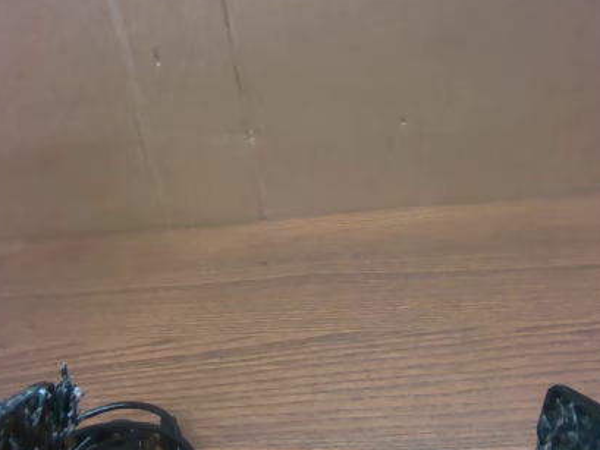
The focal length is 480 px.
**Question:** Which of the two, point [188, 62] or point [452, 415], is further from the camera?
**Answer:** It would be point [188, 62].

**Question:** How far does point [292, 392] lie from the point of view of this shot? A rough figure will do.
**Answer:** It's roughly 35 cm from the lens.

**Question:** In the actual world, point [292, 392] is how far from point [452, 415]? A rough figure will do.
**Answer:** Approximately 11 cm.

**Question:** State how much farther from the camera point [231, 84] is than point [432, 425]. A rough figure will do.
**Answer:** About 29 cm.

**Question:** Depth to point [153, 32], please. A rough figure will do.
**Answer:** Around 58 cm.

